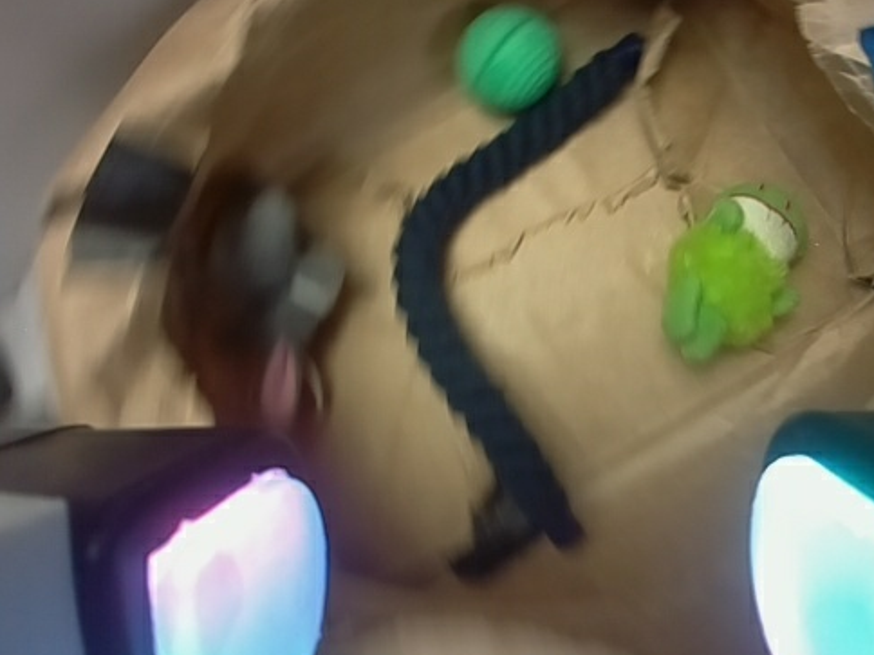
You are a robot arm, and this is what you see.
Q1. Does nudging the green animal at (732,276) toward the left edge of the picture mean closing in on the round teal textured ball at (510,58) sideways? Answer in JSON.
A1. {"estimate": "yes"}

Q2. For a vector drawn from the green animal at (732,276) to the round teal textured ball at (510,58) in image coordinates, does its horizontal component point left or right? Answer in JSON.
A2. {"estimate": "left"}

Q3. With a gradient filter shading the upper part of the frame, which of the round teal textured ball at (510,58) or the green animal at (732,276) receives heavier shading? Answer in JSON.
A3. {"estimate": "the round teal textured ball"}

